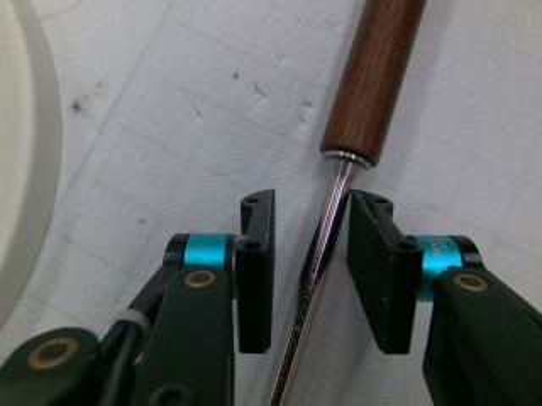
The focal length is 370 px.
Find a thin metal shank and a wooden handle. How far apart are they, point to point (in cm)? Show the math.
Thin metal shank: at (348, 166), depth ≈ 10.2 cm
Wooden handle: at (366, 97), depth ≈ 10.2 cm
Difference across the image ≈ 2.0 cm
Depth difference = 10.2 - 10.2 = 0.0 cm
Total distance = √(difference across the image² + depth difference²) = √(2.0² + 0.0²) = 2.0 cm
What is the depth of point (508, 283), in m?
0.11
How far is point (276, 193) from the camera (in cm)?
11.4
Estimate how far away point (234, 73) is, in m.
0.12
